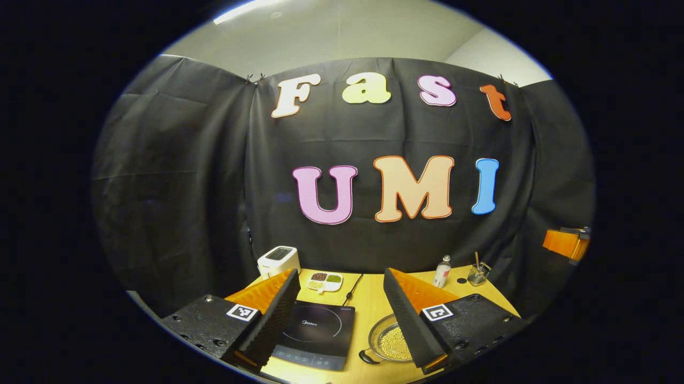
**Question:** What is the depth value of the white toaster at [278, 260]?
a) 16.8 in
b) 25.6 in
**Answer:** b)

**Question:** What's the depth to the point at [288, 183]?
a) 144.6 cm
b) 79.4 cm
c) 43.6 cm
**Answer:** b)

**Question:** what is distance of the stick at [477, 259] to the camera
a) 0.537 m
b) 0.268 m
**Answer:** a)

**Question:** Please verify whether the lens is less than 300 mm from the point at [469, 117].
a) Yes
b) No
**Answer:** b)

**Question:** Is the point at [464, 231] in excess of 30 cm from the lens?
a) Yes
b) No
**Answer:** a)

